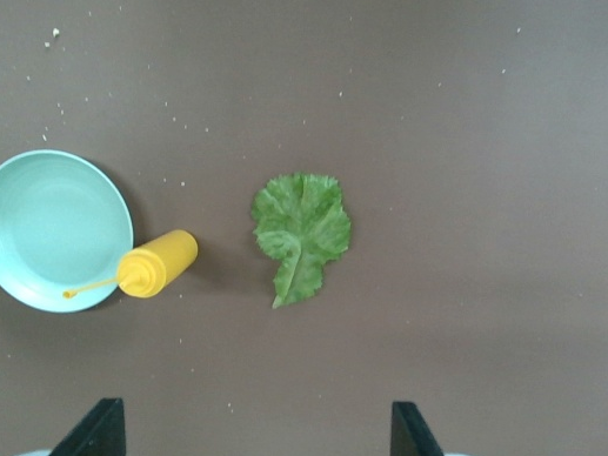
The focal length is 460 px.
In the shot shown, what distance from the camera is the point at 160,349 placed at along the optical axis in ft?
1.920

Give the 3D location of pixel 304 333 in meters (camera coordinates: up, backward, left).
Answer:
(-0.135, -0.578, 0.000)

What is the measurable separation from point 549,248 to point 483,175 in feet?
0.400

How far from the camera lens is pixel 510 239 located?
55.5cm

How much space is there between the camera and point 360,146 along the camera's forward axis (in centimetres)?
54.5

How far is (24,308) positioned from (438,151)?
56.3 centimetres

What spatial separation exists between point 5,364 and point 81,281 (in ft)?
0.558

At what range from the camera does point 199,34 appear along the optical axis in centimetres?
53.1

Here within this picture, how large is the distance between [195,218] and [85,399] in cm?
29.6

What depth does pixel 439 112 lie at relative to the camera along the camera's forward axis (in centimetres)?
53.8

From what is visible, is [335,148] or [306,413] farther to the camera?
[306,413]

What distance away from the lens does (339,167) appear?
1.803ft

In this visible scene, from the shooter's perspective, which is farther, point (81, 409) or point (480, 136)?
point (81, 409)

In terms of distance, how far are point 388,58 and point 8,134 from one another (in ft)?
1.534

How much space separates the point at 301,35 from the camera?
0.529 m

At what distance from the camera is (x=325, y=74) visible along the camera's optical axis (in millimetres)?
535

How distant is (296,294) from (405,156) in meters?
0.212

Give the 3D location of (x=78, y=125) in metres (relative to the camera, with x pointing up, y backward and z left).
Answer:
(0.125, -0.548, 0.274)

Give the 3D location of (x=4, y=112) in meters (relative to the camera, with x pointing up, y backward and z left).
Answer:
(0.142, -0.548, 0.366)

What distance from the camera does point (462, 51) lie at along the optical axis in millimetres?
528
